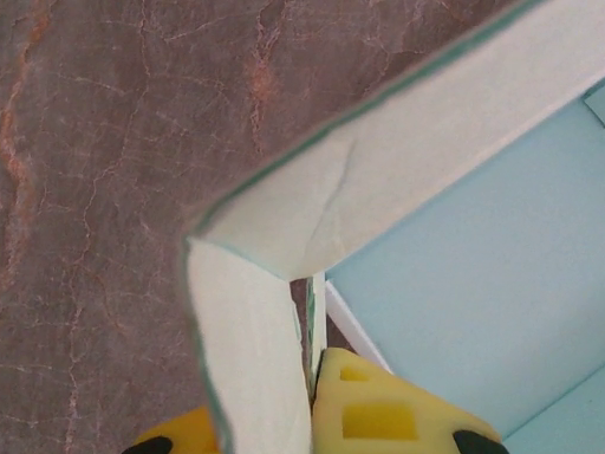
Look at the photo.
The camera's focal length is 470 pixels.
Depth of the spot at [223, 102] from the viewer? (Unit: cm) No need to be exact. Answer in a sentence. Relative to the camera, the spot at [223, 102] sits at a depth of 20 cm.
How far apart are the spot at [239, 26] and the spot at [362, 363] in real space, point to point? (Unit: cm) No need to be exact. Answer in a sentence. The estimated distance from the spot at [362, 363] to the spot at [239, 26] is 17 cm.
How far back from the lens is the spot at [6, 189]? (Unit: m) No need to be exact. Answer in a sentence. Measured from the camera, the spot at [6, 189] is 0.20 m away.
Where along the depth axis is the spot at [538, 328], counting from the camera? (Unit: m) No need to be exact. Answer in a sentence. Measured from the camera, the spot at [538, 328] is 0.21 m away.
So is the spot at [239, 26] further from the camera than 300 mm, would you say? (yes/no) No.
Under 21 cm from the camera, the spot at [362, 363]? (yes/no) Yes.
